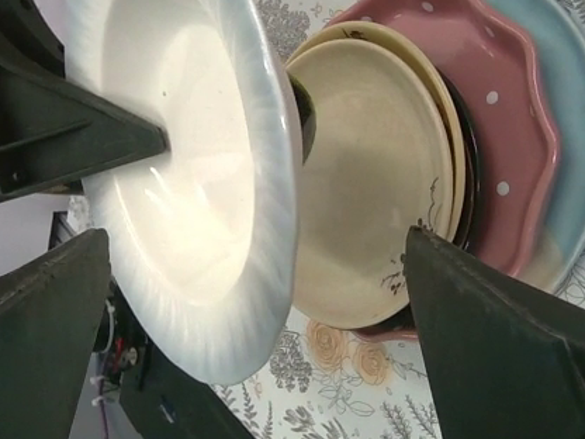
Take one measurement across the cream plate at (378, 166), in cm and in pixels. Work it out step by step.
Actual size ~ 13.7 cm
Edge pixels: (367, 43), (375, 321)
Size in the image = sqrt((375 - 367)**2 + (321 - 43)**2) = 278 px
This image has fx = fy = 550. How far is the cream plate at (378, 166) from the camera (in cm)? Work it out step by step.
Distance = focal length * actual size / size in the image = 550 * 13.7 / 278 = 27.1 cm
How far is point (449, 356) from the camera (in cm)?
11.4
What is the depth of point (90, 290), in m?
0.132
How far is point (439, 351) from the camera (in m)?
0.120
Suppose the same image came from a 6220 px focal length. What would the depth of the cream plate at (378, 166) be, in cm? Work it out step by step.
Distance = focal length * actual size / size in the image = 6220 * 13.7 / 278 = 306.5 cm
